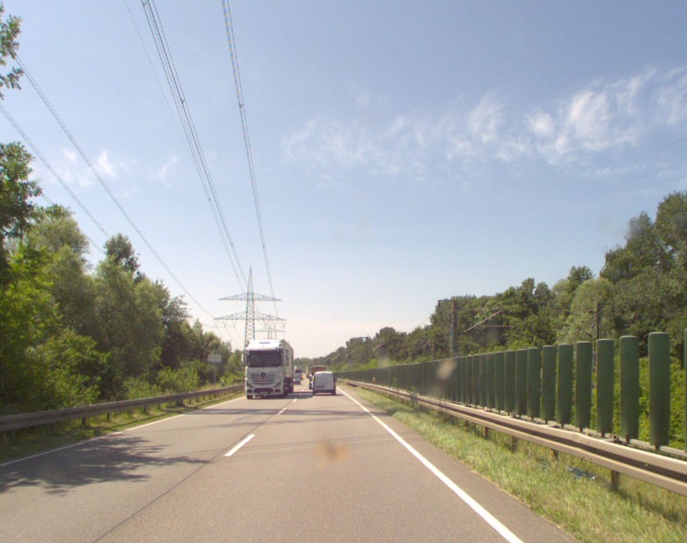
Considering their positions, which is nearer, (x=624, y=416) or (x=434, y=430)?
(x=624, y=416)

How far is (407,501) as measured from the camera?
6926 mm

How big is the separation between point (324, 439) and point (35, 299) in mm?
12181

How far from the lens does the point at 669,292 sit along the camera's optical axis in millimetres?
59522

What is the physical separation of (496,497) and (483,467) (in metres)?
2.01

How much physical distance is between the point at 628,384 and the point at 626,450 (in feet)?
3.86

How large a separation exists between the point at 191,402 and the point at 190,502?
80.9 ft

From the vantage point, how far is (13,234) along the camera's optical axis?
16078 mm

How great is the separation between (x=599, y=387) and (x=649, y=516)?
7.09 ft

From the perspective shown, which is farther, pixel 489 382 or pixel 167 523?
pixel 489 382

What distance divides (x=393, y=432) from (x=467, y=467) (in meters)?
5.86

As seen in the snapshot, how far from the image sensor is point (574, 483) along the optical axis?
733cm

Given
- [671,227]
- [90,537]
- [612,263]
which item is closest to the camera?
[90,537]

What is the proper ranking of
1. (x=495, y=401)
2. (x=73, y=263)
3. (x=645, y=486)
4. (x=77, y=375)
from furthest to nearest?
(x=73, y=263) → (x=77, y=375) → (x=495, y=401) → (x=645, y=486)

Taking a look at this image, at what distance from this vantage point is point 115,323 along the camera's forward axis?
42945mm

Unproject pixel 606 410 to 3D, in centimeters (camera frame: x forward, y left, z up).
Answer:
(768, -337, -178)

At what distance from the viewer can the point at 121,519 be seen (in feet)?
19.6

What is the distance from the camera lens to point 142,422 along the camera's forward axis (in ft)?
63.6

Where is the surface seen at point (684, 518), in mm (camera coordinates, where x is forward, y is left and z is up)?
(5471, -3200, -2296)

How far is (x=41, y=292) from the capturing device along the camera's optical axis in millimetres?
18300

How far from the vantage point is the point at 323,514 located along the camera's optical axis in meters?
6.18

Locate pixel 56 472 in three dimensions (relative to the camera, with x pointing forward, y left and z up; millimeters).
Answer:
(9208, 4692, -3223)

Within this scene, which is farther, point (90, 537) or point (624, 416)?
point (624, 416)
